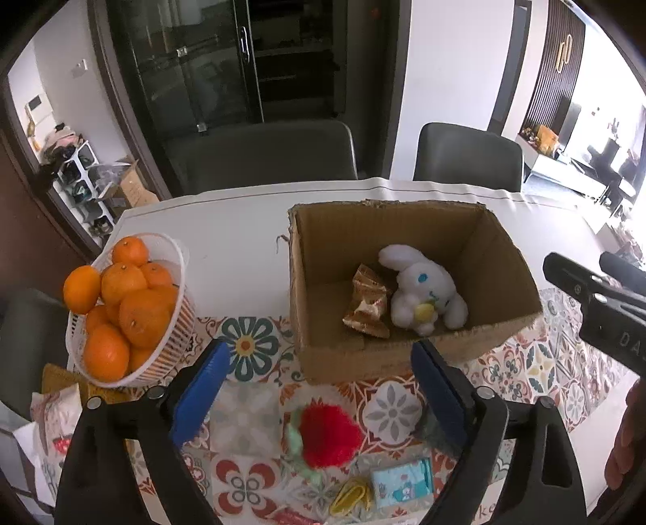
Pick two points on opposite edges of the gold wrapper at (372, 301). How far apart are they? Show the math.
Physical size ≈ 7.8 cm
Endpoints: (364, 334), (379, 276)
Size in the image = √((379 - 364)² + (334 - 276)²) = 60 px
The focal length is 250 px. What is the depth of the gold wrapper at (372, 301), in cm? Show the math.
Distance = focal length · physical size / size in the image = 250 · 7.8 / 60 = 32.5 cm
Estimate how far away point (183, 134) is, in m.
1.17
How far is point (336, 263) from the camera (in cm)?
31.7
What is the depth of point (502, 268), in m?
0.23
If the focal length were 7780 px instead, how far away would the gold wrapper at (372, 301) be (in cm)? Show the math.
Distance = focal length · physical size / size in the image = 7780 · 7.8 / 60 = 1011.4 cm
